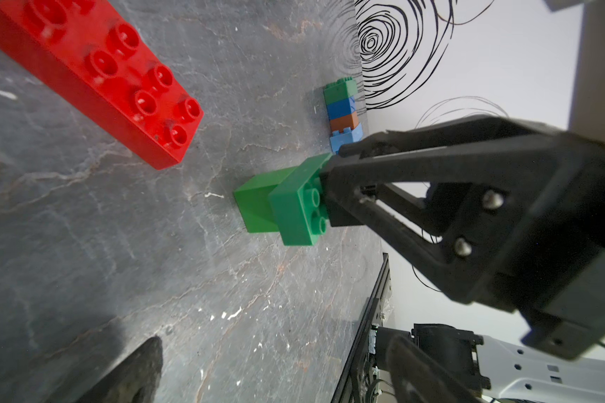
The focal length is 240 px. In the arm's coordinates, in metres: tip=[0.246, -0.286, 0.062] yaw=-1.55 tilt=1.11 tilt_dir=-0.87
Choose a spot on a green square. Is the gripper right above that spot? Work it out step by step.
Green square: pixel (253, 207)
Spot straight below the gripper: (185, 323)
Offset right in the picture ≈ 0.041 m
Offset up in the picture ≈ 0.061 m
Picture right, in the arm's axes = (cos(yaw), sin(yaw)) = (cos(-1.55), sin(-1.55)) = (0.021, -1.000)
Picture up, in the arm's axes = (-sin(yaw), cos(yaw)) = (1.000, 0.021)
Move = offset right · picture right + offset up · picture up = 0.041 · (0.021, -1.000) + 0.061 · (1.000, 0.021) = (0.062, -0.040) m
New position = tip + move = (0.246, -0.286) + (0.062, -0.040) = (0.308, -0.326) m
Length of the move = √(0.062² + (-0.040)²) = 0.074 m
Lined up (within 0.02 m)? 0.074 ≥ 0.02, so no
